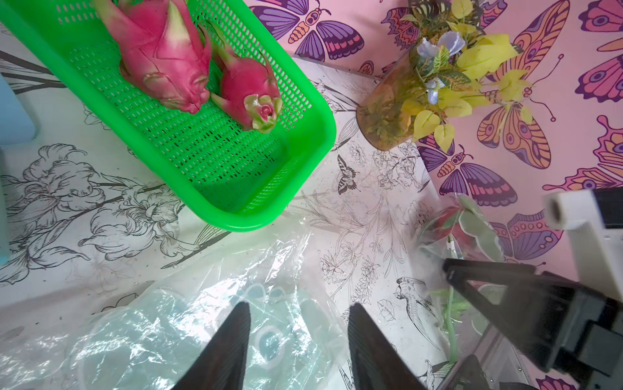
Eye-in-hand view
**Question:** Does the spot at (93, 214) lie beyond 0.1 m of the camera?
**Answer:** Yes

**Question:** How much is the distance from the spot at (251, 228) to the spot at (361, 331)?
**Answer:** 0.169 m

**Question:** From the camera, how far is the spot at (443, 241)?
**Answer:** 0.476 m

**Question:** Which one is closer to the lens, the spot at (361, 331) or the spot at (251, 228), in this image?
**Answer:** The spot at (361, 331)

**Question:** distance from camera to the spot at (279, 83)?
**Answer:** 0.368 m

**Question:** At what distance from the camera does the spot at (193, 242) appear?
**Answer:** 0.285 m

